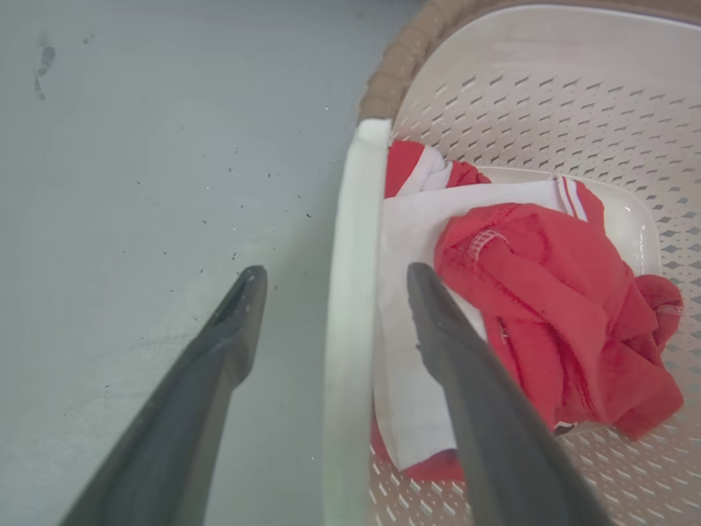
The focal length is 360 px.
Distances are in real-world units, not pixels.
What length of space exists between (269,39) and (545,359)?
11.02 inches

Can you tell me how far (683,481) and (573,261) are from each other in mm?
179

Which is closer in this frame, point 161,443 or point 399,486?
point 161,443

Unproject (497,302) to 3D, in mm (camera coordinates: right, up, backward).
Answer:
(73, -20, -179)

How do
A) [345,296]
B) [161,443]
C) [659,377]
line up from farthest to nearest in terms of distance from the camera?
1. [659,377]
2. [345,296]
3. [161,443]

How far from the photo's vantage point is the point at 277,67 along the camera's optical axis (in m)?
0.26

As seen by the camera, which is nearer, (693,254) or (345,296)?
(345,296)

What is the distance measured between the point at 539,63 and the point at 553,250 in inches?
3.47

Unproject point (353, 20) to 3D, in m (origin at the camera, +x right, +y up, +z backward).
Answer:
(0.002, 0.187, -0.266)

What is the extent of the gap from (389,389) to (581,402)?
0.11 m

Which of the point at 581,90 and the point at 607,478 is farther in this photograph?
the point at 607,478

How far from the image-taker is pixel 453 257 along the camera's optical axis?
184 mm

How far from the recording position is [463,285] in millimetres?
183

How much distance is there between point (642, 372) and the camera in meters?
0.23

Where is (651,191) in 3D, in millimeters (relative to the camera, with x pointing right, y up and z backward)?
(225, 53, -261)

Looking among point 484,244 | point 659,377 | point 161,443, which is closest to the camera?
point 161,443

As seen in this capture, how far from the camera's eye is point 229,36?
0.836 feet

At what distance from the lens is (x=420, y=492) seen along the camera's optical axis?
0.19 meters

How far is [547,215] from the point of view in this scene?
0.18 metres

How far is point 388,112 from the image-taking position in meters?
0.11

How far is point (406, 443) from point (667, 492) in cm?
18.0

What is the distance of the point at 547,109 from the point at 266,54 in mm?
196

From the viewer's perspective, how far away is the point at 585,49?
0.15 meters
